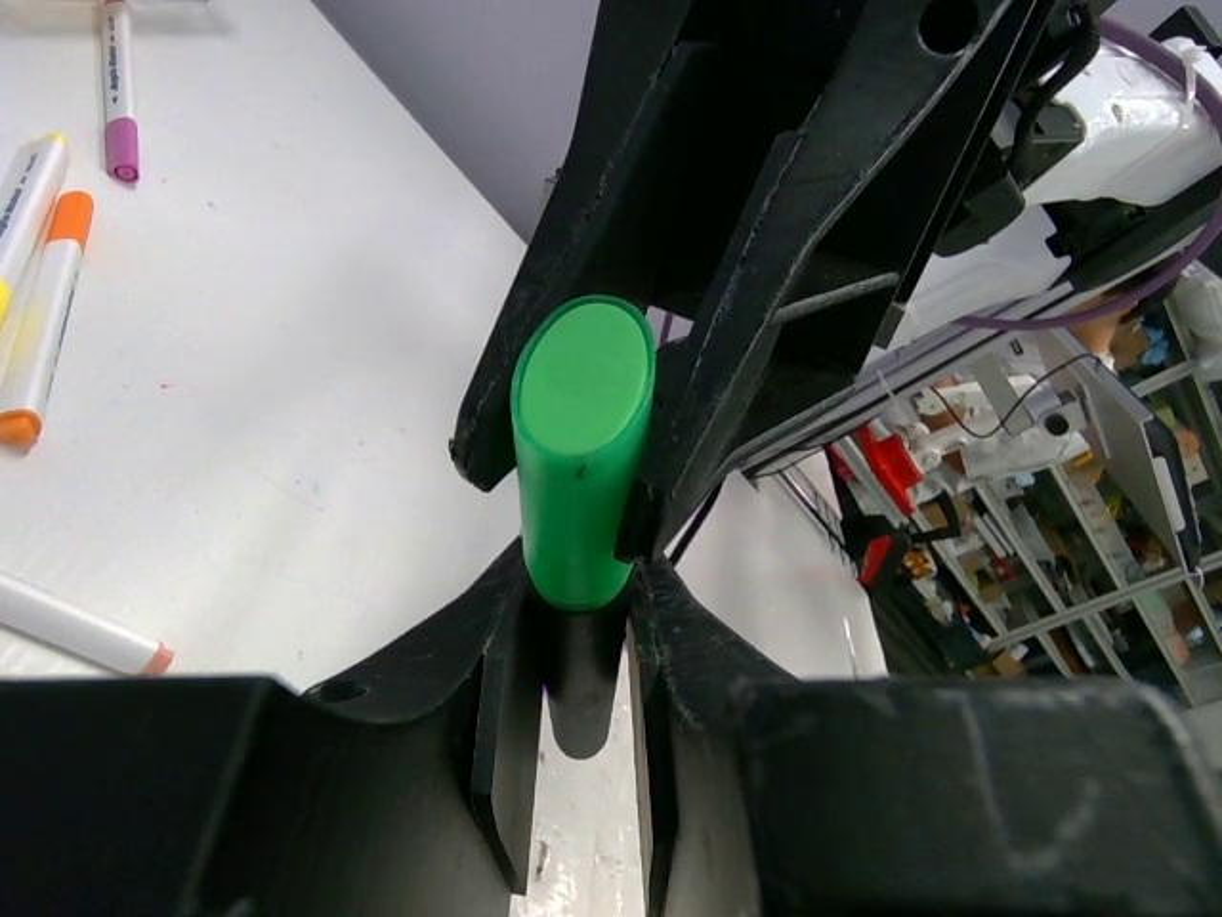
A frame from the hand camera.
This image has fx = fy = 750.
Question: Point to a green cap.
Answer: (579, 459)

